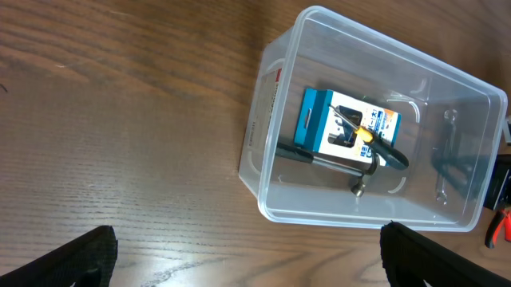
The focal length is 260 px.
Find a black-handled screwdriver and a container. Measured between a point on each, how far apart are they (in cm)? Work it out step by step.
Black-handled screwdriver: pixel (394, 158), depth ~ 33.9 cm
Container: pixel (330, 54), depth ~ 31.4 cm
Offset across the image ~ 15.7 cm
Depth offset = 33.9 - 31.4 = 2.5 cm
Straight-line distance = sqrt(offset across the image**2 + depth offset**2) = sqrt(15.7**2 + 2.5**2) = 15.9 cm
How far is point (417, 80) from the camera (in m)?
0.334
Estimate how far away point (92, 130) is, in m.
0.247
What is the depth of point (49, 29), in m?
0.225
